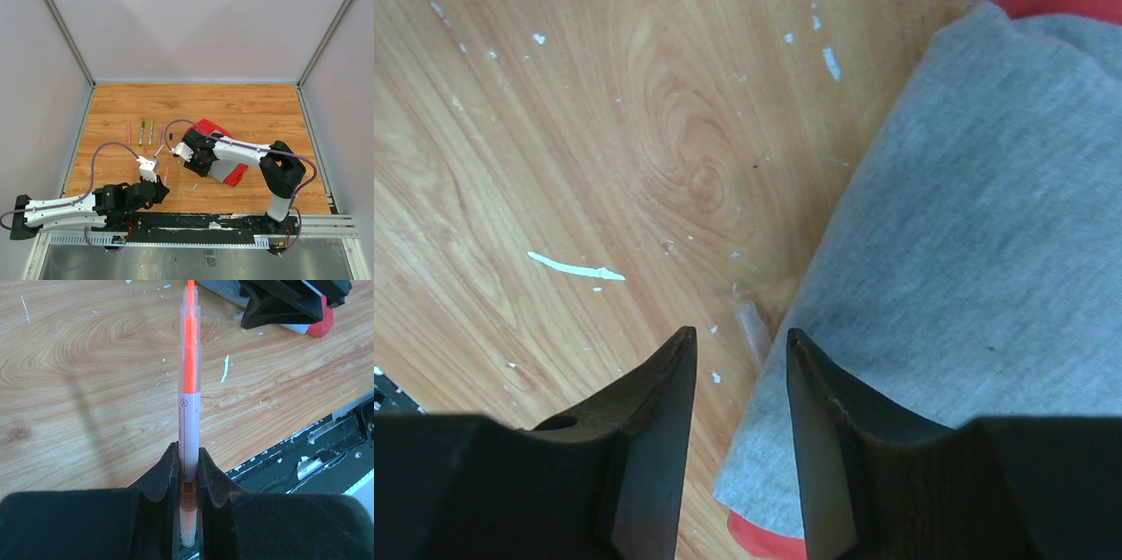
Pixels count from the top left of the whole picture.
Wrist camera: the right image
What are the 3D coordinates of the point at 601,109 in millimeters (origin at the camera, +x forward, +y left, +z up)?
(131, 41, 48)

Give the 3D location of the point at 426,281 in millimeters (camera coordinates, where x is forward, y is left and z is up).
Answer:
(166, 117, -1)

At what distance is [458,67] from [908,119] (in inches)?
4.82

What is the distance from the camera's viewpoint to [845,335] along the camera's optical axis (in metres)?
0.137

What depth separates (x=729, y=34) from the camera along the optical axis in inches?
4.68

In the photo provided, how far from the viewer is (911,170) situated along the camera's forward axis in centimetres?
11.4

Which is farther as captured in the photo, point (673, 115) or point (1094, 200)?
point (673, 115)

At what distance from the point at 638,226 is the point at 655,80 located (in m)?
0.047

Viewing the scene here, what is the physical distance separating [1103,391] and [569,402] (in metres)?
0.197

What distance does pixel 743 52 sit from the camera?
4.77 inches

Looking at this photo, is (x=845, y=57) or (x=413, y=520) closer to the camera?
(x=413, y=520)

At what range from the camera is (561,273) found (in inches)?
6.41

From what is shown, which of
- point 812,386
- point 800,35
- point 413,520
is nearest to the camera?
point 413,520

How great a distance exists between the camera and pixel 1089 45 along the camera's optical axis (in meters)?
0.098

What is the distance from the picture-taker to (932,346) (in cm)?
13.2

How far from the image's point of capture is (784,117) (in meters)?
0.130

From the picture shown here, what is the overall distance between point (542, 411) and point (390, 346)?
0.066 m
